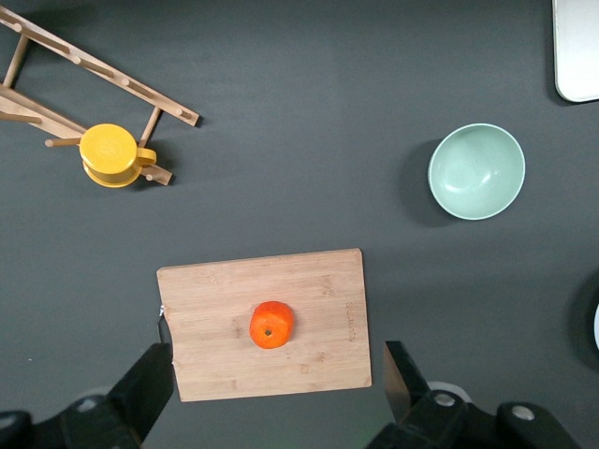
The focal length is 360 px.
Compared with the jaws, the orange at <271, 325> is off to the left.
